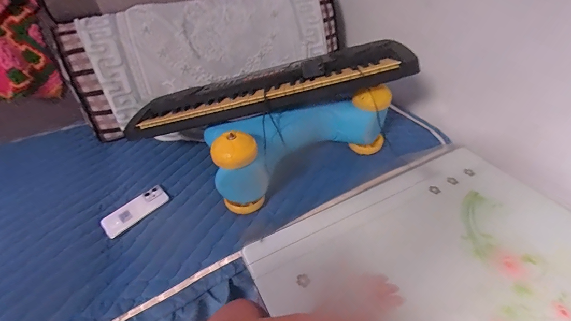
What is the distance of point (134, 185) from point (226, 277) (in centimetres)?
39.5

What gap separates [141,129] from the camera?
0.765m

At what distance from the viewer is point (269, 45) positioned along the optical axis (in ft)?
3.589

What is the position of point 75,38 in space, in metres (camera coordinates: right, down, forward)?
(-0.578, -0.336, 0.818)

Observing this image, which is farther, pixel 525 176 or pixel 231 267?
pixel 525 176

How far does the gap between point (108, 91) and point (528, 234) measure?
1158 mm

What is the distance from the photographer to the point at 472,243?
24.70 inches

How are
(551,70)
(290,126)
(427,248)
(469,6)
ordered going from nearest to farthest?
(427,248) → (290,126) → (551,70) → (469,6)

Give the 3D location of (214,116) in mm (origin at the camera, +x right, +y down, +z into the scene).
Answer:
(-179, -111, 753)

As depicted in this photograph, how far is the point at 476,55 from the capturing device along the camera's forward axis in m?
1.060

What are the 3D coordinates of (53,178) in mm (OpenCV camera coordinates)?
(-668, 53, 855)

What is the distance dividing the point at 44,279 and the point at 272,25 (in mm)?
973

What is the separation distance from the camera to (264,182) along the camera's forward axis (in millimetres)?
685

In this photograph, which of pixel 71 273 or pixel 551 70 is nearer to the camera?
pixel 71 273

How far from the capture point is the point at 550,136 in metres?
0.878

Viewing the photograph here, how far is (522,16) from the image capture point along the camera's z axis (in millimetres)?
960

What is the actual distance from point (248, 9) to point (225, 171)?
701 millimetres

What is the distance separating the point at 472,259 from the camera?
1.971 ft

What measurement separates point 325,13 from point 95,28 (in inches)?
31.40

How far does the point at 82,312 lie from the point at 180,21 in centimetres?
86.9

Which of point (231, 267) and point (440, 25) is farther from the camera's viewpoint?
point (440, 25)

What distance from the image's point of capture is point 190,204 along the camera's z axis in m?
0.774

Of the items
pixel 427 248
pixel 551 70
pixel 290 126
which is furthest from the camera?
pixel 551 70
